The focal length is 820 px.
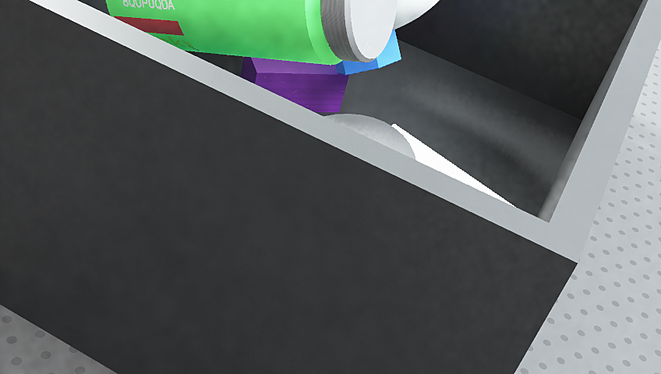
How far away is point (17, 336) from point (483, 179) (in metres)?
0.306

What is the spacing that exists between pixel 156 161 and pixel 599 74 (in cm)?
41.7

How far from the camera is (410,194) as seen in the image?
248mm

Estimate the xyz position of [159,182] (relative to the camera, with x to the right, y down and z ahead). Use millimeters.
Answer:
(-62, -2, 295)

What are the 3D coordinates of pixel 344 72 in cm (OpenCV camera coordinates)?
(0.9, -7.4, 52.9)

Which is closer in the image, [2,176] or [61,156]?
[61,156]

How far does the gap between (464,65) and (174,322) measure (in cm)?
39.1

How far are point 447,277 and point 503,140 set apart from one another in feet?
1.130

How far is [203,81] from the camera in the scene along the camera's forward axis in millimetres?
263

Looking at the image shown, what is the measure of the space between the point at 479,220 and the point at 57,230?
0.184 metres

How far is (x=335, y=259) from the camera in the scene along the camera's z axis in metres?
0.276

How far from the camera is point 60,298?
36.3 cm

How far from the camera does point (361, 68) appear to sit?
20.57 inches

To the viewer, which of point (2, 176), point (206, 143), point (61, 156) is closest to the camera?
point (206, 143)

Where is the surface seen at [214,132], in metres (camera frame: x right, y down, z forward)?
(-0.038, -0.018, 0.271)

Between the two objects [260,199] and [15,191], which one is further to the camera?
[15,191]

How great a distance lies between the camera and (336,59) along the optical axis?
1.297 ft

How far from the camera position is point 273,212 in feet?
0.910

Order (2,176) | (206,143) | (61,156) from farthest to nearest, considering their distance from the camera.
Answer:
(2,176) > (61,156) > (206,143)

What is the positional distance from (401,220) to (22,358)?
20.9 centimetres

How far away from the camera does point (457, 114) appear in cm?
59.9

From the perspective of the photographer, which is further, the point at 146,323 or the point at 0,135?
the point at 146,323

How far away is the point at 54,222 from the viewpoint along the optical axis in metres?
0.336
